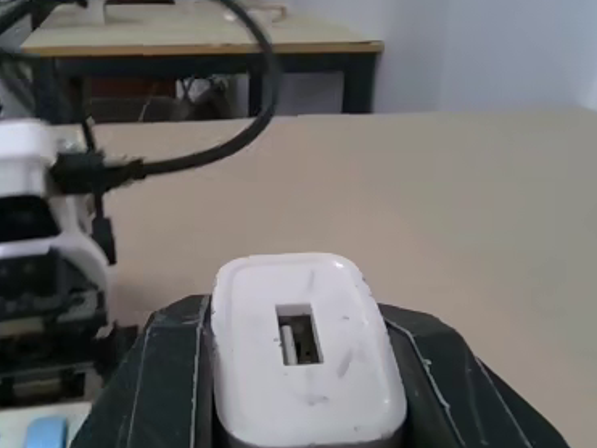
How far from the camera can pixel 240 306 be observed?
84 millimetres

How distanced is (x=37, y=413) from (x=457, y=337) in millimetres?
174

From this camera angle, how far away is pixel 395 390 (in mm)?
72

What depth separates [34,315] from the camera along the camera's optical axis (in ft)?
0.696

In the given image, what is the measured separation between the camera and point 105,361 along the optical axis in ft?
0.777

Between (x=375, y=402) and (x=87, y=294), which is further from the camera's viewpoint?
(x=87, y=294)

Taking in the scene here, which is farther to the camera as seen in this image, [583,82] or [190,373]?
[583,82]

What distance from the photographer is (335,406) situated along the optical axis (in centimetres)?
7.0

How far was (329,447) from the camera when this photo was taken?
0.067 meters

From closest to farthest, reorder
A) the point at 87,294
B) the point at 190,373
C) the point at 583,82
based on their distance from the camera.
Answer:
1. the point at 190,373
2. the point at 87,294
3. the point at 583,82

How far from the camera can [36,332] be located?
218 mm

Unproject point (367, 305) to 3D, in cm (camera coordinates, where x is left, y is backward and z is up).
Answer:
(-0.9, -8.4, -1.1)

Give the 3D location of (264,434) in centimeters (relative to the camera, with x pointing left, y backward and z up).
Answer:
(0.4, -6.7, -2.3)

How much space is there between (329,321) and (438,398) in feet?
0.061

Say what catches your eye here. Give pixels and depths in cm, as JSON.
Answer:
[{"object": "white charger", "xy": [304, 363], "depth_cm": 7.8}]

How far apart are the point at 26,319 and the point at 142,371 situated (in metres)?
0.165

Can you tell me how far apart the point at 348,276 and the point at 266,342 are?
1.7cm

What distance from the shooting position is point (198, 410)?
0.207 ft
